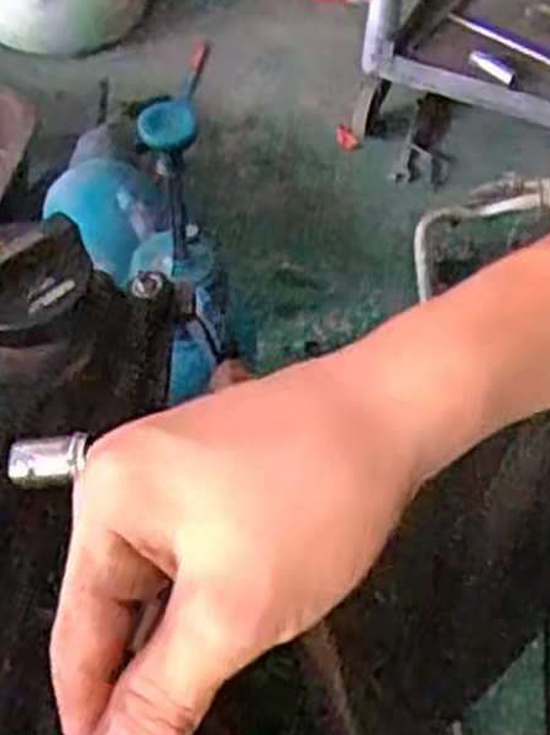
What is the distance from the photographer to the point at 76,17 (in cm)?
131.9

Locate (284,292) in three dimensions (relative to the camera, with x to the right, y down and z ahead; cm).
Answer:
(1.2, -8.9, 116.9)

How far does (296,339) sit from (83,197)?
27.5 centimetres

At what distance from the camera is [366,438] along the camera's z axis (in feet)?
0.777

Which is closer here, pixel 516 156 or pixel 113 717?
pixel 113 717

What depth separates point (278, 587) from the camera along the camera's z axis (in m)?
0.228

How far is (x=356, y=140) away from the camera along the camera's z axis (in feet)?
4.363

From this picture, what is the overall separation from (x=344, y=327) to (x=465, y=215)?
212 mm

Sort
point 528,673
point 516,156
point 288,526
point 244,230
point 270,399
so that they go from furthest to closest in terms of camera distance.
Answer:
point 516,156 > point 244,230 > point 528,673 > point 270,399 > point 288,526

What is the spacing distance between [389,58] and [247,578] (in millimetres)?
1146

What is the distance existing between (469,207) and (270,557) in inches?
38.74

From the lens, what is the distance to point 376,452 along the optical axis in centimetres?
23.6

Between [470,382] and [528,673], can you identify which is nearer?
[470,382]

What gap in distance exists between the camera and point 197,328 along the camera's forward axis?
811 mm

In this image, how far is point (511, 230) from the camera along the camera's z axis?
1185mm

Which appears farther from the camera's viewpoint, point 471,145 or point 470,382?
point 471,145

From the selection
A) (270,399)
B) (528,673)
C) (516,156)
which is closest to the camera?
(270,399)

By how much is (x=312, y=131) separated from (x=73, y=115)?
32.1cm

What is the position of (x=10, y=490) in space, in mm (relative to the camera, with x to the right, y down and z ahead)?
(-85, 39, 333)

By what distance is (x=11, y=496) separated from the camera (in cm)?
33.3

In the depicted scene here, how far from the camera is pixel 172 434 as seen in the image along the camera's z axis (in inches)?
9.54

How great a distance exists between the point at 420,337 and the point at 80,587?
0.102 metres

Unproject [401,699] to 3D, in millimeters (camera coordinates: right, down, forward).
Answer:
(110, 286, 882)
